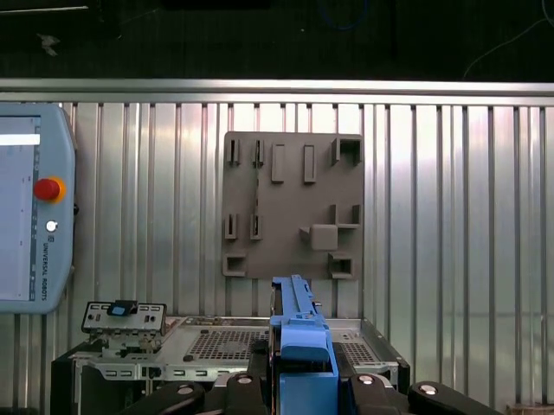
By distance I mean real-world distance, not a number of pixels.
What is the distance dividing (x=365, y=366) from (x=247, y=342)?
0.137 m

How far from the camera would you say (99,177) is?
513 mm

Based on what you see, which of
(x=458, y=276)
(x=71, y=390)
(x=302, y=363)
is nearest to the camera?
(x=302, y=363)

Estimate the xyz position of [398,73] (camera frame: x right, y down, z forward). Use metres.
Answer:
(0.483, -0.550, 1.354)

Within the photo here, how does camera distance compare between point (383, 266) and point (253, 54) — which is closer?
point (383, 266)

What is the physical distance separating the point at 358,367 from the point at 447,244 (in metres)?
0.272

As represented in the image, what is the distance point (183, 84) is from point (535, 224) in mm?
579

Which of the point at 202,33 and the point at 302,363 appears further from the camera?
the point at 202,33

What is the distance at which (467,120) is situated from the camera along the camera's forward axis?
52.1 centimetres

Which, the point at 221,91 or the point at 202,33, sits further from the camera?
the point at 202,33

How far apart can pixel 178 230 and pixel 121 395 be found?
0.247 meters

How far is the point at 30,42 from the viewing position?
4.402 ft

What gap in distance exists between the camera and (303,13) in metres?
1.357

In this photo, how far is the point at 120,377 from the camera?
33.6 centimetres

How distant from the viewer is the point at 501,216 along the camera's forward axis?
0.518 meters

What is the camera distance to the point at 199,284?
0.511 metres

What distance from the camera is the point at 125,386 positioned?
1.602 ft

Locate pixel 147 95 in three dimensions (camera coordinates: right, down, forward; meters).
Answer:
(-0.197, -0.177, 0.516)

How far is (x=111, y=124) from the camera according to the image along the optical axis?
1.690ft

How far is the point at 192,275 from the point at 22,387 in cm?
30.7

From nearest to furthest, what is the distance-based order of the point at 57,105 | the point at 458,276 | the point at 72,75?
the point at 57,105, the point at 458,276, the point at 72,75

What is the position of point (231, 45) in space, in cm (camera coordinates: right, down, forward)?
(-18.2, -66.3, 135.4)

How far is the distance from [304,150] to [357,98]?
0.117 m
